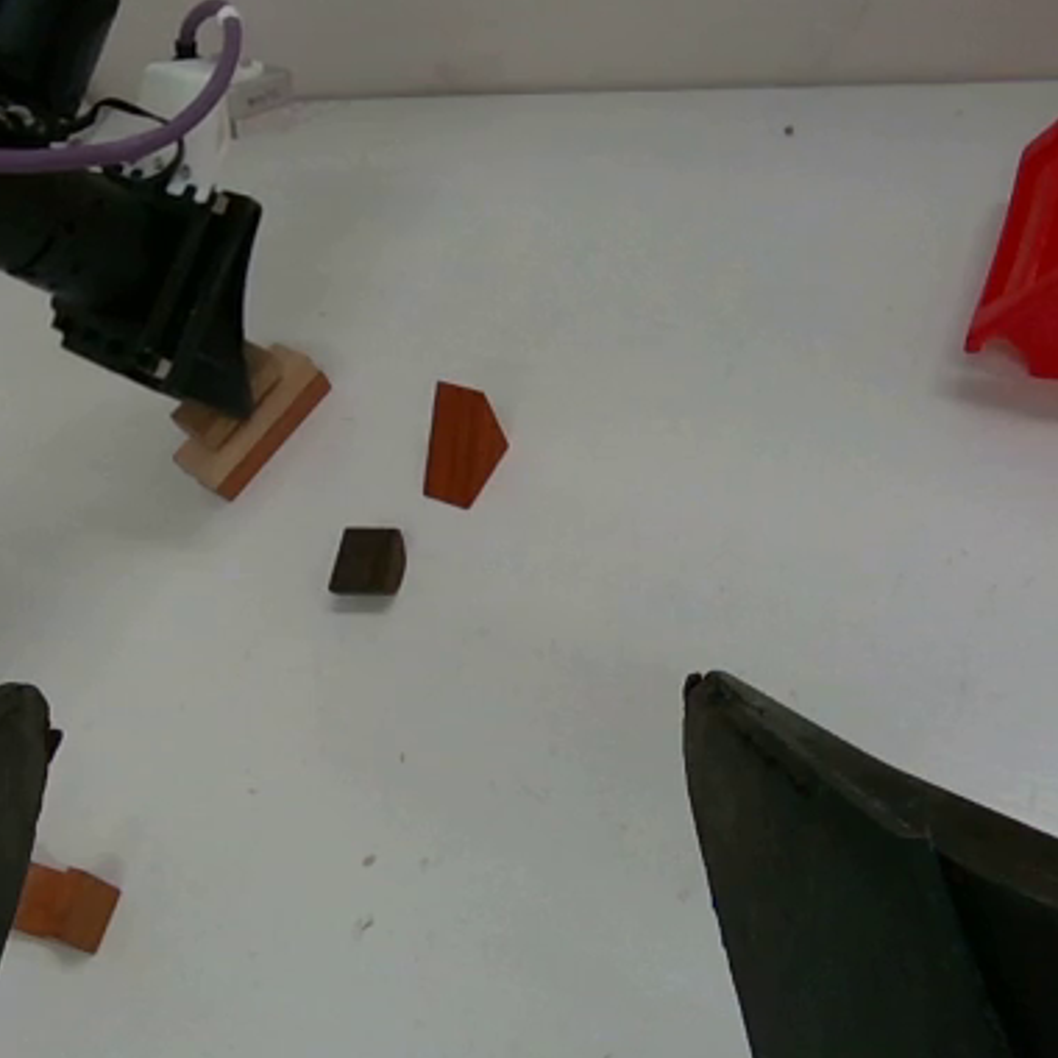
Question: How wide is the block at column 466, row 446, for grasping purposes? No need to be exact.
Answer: 0.04 m

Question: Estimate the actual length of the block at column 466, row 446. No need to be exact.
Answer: 0.06 m

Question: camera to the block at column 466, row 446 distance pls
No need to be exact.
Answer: 0.54 m

